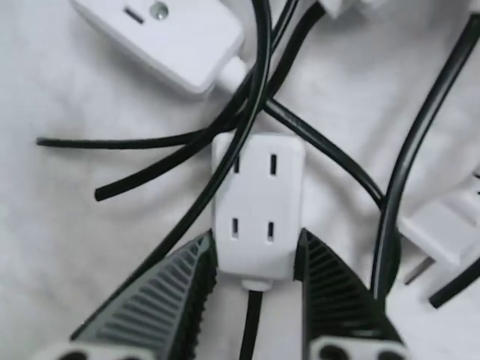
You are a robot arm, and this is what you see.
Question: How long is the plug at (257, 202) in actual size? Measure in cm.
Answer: 5.8cm

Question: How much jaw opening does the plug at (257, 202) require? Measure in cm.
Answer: 3.0cm

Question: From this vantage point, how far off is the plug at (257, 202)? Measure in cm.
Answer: 11.5cm

